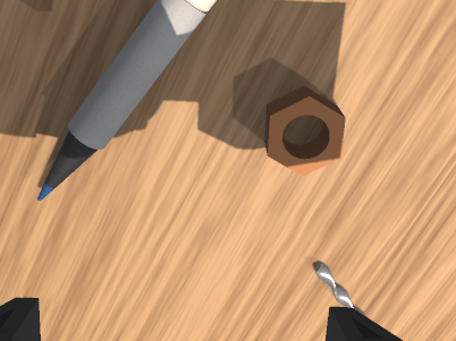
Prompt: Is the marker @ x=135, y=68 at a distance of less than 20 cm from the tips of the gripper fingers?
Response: Yes

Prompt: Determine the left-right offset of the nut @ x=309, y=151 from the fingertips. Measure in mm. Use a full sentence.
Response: The horizontal offset in the image from the tool tip to the nut @ x=309, y=151 is 43 mm right.

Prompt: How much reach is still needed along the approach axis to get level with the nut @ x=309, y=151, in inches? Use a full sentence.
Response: The axial distance from the jaws to the nut @ x=309, y=151 is 3.1 in.

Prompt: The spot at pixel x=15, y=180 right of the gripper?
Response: No

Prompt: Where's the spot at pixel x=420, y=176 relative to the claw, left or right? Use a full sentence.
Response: Horizontally, the spot at pixel x=420, y=176 is offset from the gripper to the right.

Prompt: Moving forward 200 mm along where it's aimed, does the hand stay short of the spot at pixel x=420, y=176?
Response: No

